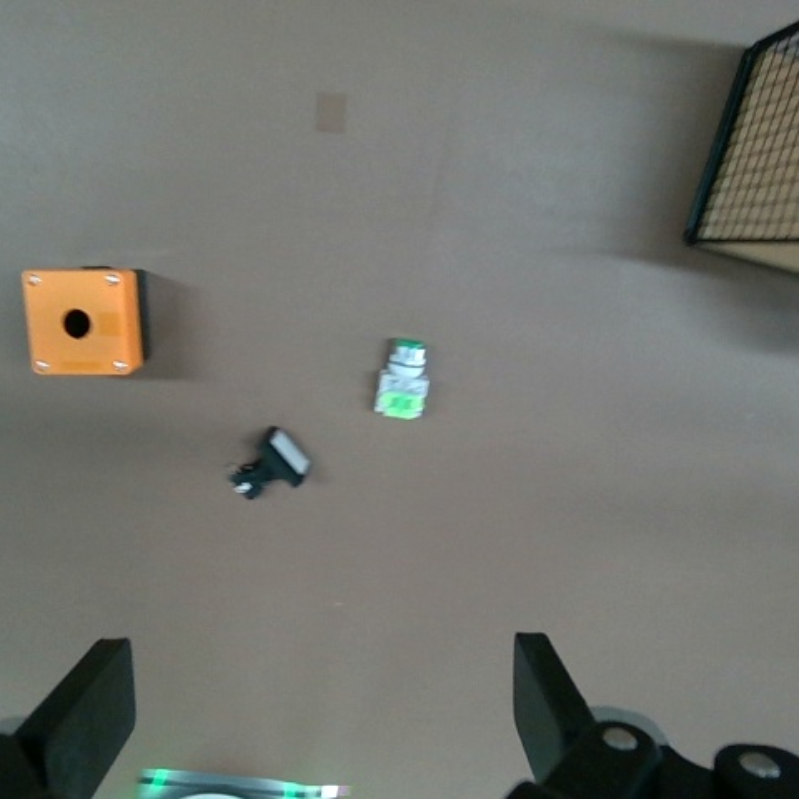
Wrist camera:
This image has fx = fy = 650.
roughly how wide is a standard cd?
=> about 12 cm
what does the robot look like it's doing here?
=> it seems to be getting ready to pick up or put together small parts laid out on a grey surface.
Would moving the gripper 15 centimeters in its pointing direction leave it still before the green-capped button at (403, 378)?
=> Yes
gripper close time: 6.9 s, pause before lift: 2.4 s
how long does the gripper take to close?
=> the gripper takes 6.9 s to close.
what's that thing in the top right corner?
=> it's a container with black wire mesh sides and a tan lining, partly out of view.
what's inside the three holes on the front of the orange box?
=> the orange box only has one big round hole on its front, and it just looks dark inside.
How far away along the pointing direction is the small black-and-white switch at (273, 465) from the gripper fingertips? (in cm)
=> 37.5 centimeters
